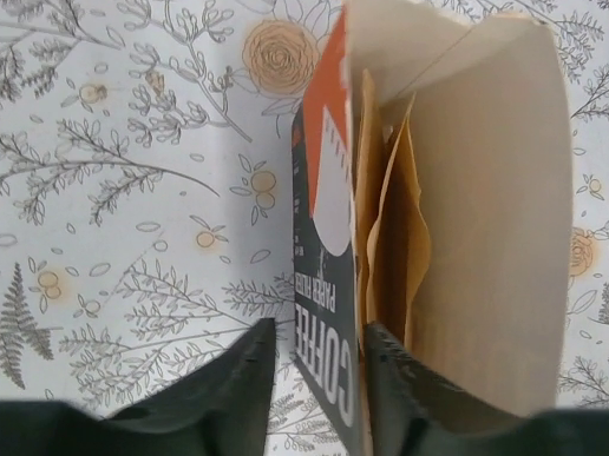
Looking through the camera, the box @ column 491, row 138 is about 6 in away.
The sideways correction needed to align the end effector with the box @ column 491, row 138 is 2 in to the right.
